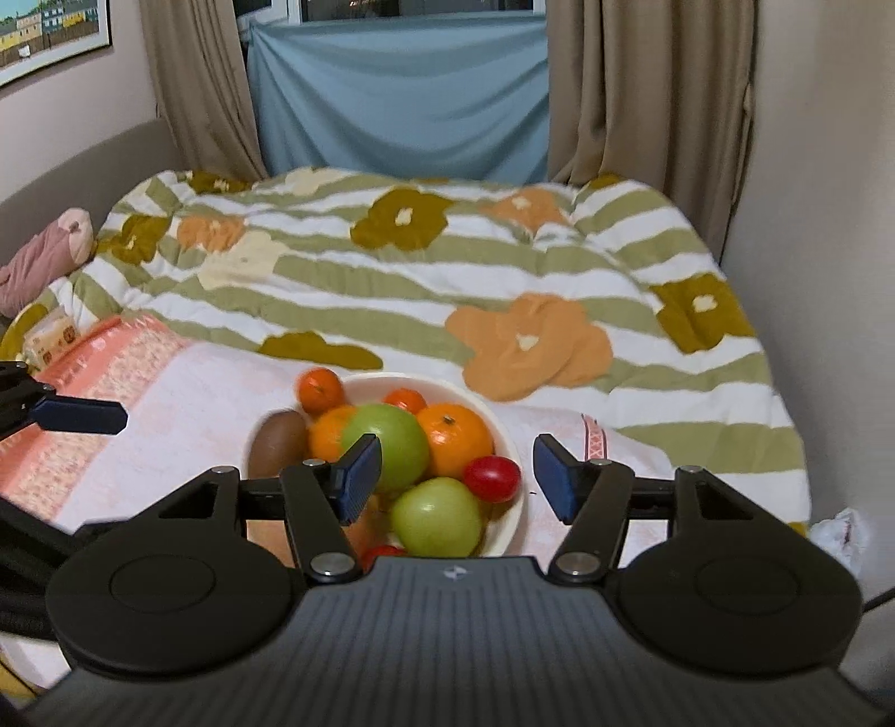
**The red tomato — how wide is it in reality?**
approximately 1.2 in

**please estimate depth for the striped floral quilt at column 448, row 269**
approximately 32.2 in

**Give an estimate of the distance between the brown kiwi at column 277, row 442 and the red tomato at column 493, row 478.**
approximately 5.6 in

